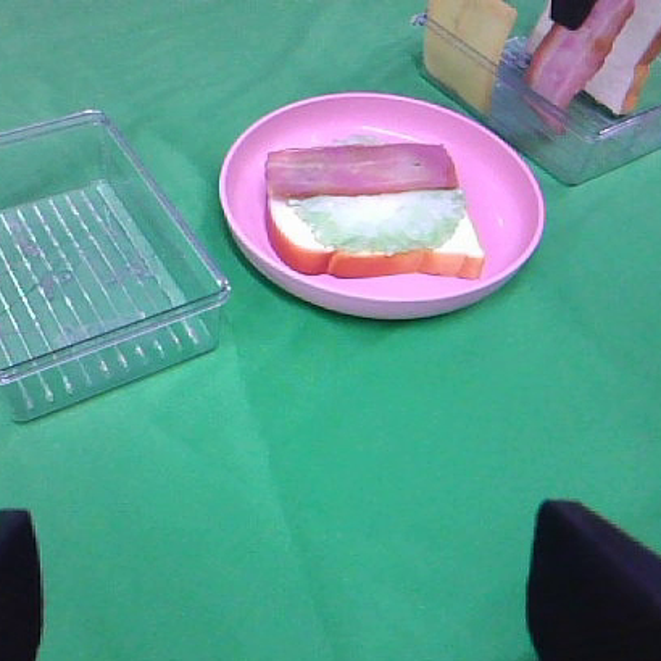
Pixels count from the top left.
Could you estimate how far the red ham strip at (334, 170) is from the camera?
A. 0.530 metres
B. 0.115 metres
C. 0.247 metres
A
How long is the red ham strip at (334, 170), measured along its longest visible side?
A. 0.571 metres
B. 0.127 metres
C. 0.209 metres
D. 0.346 metres
B
